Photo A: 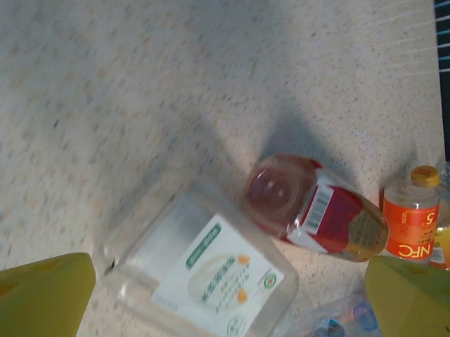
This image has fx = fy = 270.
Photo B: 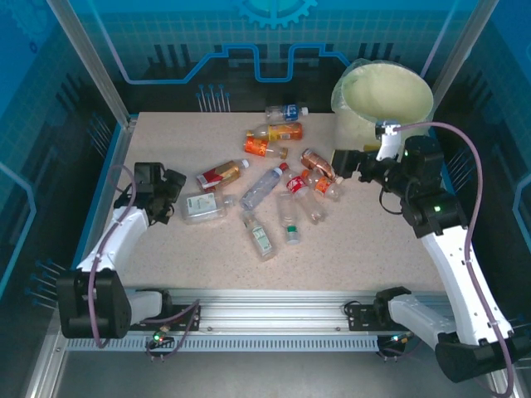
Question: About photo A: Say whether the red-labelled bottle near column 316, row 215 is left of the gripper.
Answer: No

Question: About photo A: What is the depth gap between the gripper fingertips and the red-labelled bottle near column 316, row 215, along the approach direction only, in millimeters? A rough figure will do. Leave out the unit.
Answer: 92

